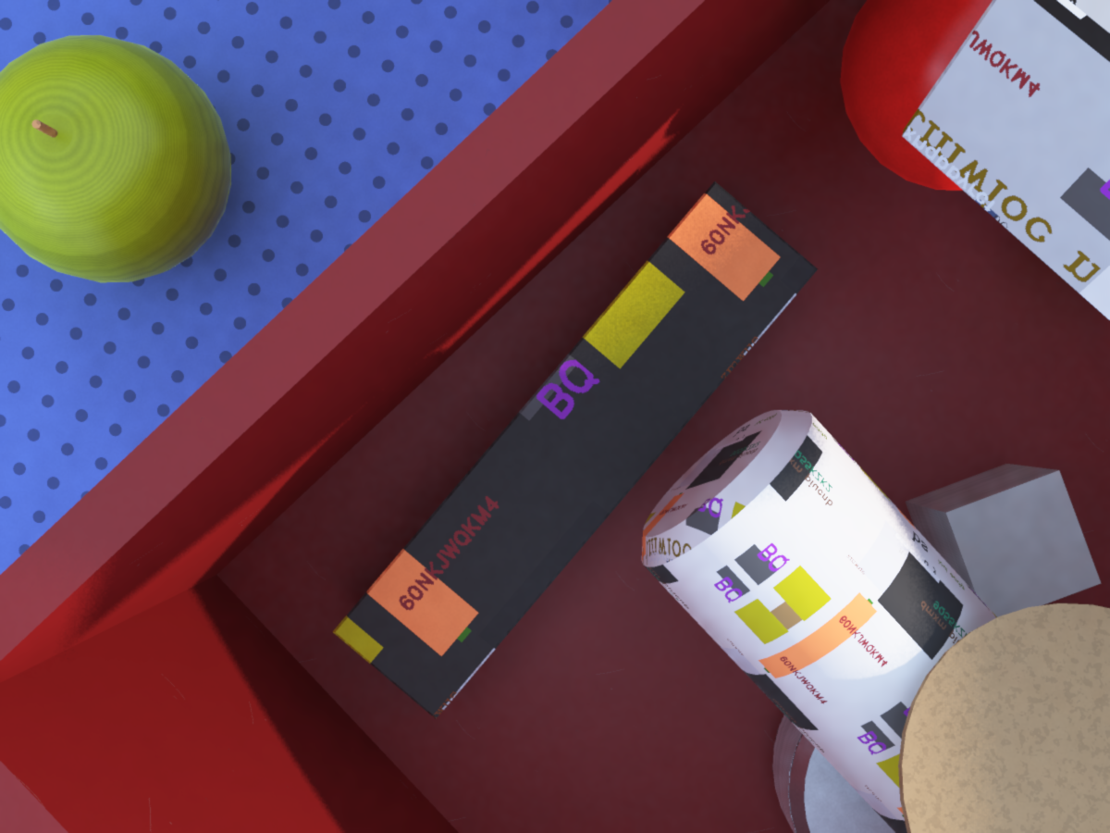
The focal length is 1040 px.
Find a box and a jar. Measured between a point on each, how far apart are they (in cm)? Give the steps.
Box: pixel (575, 450), depth ≈ 34.0 cm
Jar: pixel (812, 590), depth ≈ 27.3 cm
Difference in the image plane ≈ 7.0 cm
Depth difference = 34.0 - 27.3 = 6.7 cm
Total distance = √(difference in the image plane² + depth difference²) = √(7.0² + 6.7²) = 9.7 cm
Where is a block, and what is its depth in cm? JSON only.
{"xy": [1008, 536], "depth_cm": 33.9}
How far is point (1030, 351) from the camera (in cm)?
37.8
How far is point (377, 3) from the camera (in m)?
0.380
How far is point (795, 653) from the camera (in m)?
0.280
